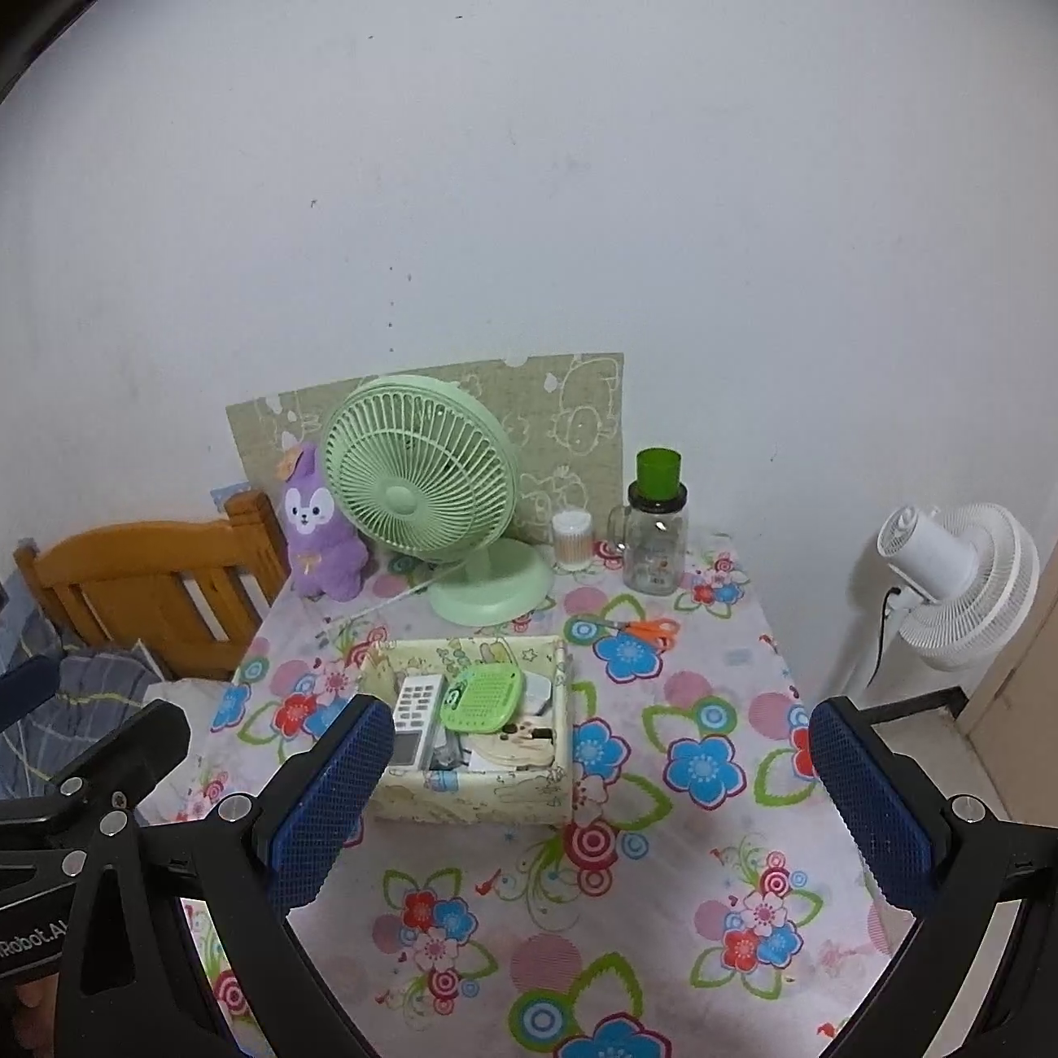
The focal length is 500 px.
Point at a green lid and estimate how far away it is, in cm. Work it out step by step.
Position in the image: (655, 465)
Edges: (658, 448), (658, 501)
Apparent size = 501 - 448 = 53 px
Real size: about 6.3 cm
Depth = focal length * real size / apparent size = 500 * 6.3 / 53 = 59.4 cm
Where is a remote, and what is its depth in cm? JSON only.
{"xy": [421, 692], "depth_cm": 45.3}
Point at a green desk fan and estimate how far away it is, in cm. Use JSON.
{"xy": [421, 465], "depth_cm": 43.4}
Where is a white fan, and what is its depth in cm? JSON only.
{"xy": [968, 563], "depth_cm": 62.2}
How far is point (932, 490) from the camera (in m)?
0.770
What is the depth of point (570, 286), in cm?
55.0
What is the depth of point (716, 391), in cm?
64.8
